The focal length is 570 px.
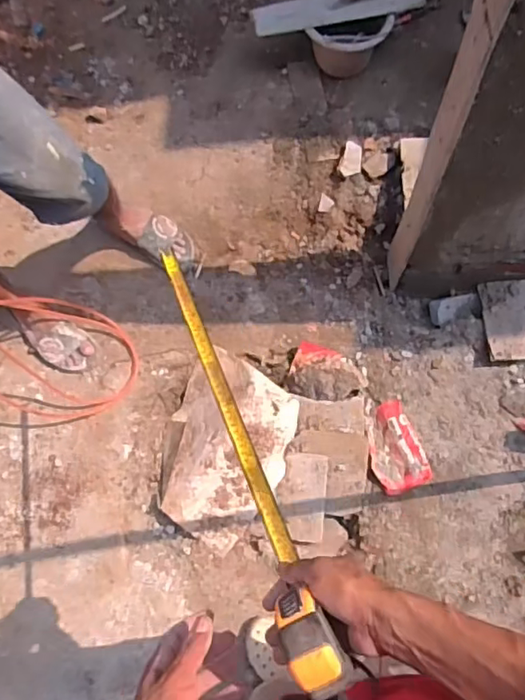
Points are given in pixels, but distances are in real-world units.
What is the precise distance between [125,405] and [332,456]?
0.525 meters

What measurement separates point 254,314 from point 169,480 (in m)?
0.473

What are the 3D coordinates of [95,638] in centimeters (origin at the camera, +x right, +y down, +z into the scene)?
(-36.1, 62.6, 123.5)

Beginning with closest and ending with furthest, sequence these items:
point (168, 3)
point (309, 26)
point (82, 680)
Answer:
point (82, 680) < point (309, 26) < point (168, 3)

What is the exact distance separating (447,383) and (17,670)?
1160 mm

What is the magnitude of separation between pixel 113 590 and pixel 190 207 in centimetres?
94.3

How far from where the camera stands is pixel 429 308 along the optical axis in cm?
151.8

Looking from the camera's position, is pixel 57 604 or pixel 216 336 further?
pixel 216 336

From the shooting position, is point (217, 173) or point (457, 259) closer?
point (457, 259)

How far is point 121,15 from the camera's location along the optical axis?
66.19 inches

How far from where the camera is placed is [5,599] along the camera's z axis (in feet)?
4.122

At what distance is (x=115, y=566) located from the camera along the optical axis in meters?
1.274

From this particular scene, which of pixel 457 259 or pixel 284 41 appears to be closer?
pixel 457 259

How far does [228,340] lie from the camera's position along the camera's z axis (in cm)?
149.3

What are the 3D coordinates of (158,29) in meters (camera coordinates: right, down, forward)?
(-0.292, -0.906, 1.652)

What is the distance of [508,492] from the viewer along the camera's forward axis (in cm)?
130.4

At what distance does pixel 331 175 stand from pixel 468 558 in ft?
3.267

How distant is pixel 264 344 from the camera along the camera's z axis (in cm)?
149.4

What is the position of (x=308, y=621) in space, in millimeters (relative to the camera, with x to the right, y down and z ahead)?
(40, 232, 482)

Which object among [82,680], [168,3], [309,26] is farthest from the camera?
[168,3]

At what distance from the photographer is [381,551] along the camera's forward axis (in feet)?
4.234

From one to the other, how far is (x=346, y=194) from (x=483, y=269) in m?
0.400

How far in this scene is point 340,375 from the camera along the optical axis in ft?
4.718
